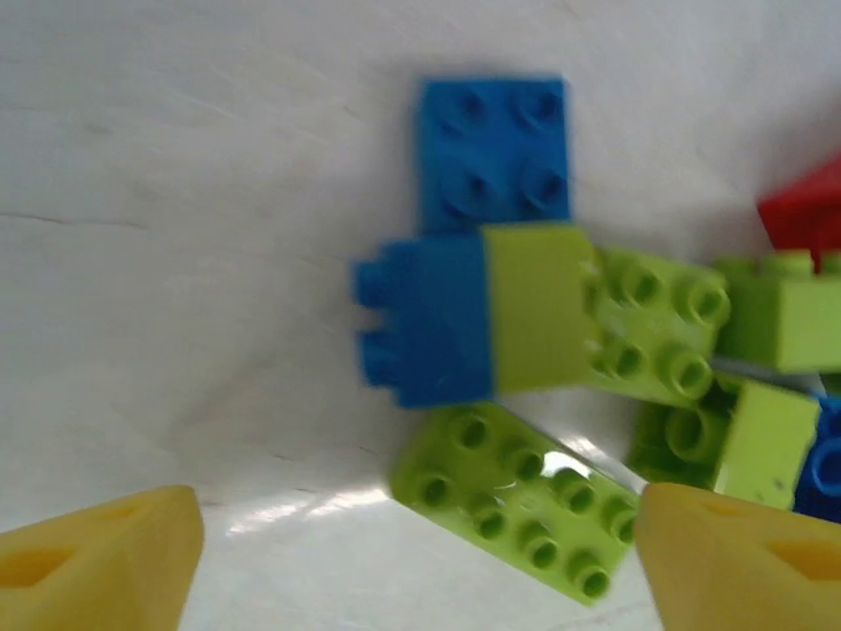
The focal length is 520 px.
(1) Calling sorted(objects, key=lambda o: o.y) on pixel coordinates with y pointing down, which is first, the lime green lego located at (486, 476) or the blue lego located at (492, 134)?
Solution: the blue lego
(2) Does the left side of the frame lie nearer to the red lego located at (802, 216) than the right side does?
Solution: no
(3) To slide the lime green lego located at (486, 476) away from the blue brick located at (819, 487), which way do I push it, left or right, from the camera's view?
Solution: left
(4) Reading this photo left to right like a line of text, which comes first, the blue brick located at (819, 487) or the blue lego located at (492, 134)?
Solution: the blue lego
(5) For a person facing the camera, which one is on their right, the red lego located at (802, 216) or the blue lego located at (492, 134)?
Solution: the blue lego
